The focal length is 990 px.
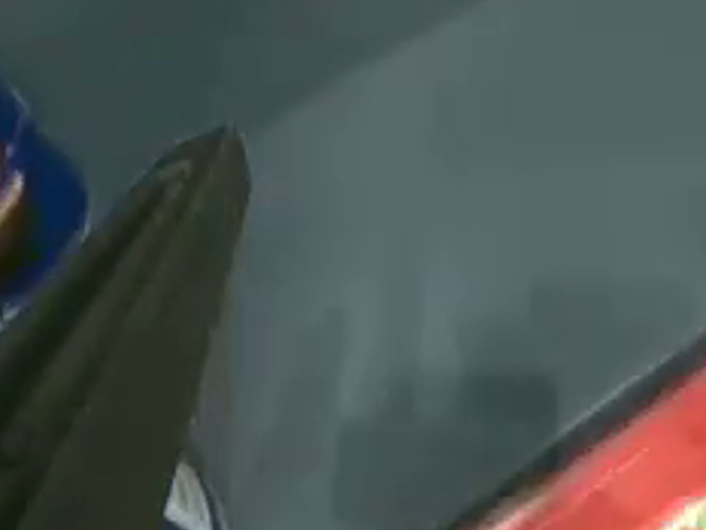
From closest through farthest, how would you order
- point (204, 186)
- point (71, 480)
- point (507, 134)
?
point (71, 480) → point (204, 186) → point (507, 134)

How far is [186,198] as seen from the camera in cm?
11.2

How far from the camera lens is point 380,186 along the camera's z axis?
0.298 metres

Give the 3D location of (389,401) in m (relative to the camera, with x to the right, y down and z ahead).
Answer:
(0.010, 0.035, 0.263)

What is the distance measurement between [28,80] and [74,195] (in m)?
0.064

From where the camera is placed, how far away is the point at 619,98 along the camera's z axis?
0.969ft

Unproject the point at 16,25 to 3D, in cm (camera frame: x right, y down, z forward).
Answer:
(-11.1, -8.1, 36.3)

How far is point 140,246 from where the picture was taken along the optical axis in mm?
105

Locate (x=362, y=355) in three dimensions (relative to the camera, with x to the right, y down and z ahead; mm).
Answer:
(3, 24, 271)

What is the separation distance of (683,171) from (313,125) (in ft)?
0.375

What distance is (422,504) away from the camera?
0.247m

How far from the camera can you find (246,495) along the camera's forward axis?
10.22 inches

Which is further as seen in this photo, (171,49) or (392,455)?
(171,49)

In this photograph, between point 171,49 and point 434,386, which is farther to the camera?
point 171,49

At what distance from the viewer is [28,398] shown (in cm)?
9.0

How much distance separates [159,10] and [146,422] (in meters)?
0.277

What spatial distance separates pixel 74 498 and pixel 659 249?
21.0 cm

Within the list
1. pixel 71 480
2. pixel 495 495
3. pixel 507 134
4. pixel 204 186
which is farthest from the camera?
pixel 507 134

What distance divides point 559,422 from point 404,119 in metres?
0.110

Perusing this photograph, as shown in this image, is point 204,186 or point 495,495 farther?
point 495,495

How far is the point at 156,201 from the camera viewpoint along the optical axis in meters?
0.112

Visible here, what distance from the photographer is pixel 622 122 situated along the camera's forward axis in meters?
0.290

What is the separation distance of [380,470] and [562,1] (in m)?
0.165
